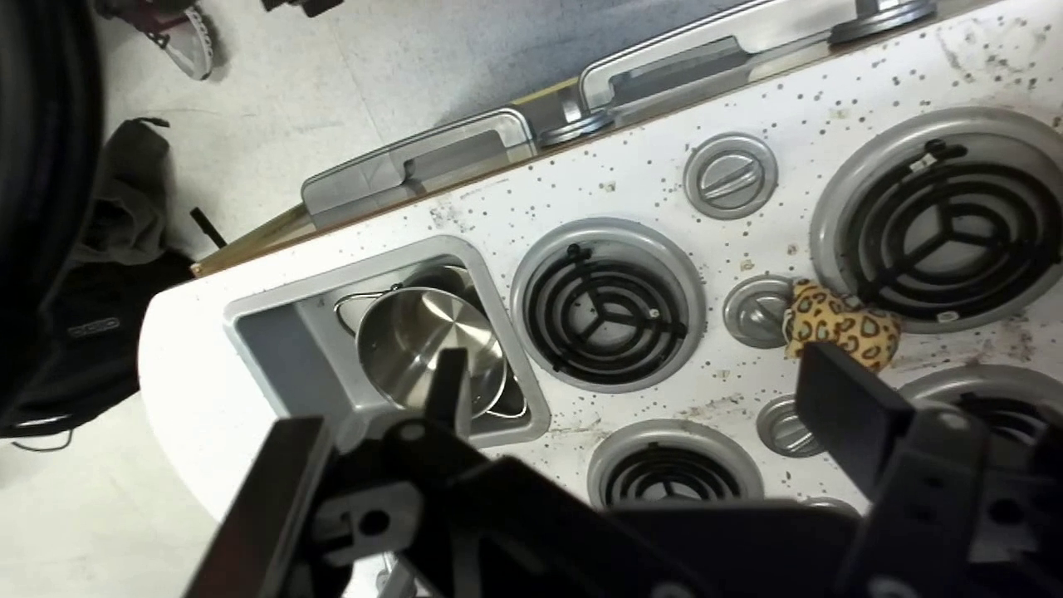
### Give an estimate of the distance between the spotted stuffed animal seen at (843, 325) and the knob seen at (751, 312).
about 2.2 in

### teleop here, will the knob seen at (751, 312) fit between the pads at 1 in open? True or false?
false

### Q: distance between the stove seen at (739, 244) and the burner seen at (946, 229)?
about 4.4 in

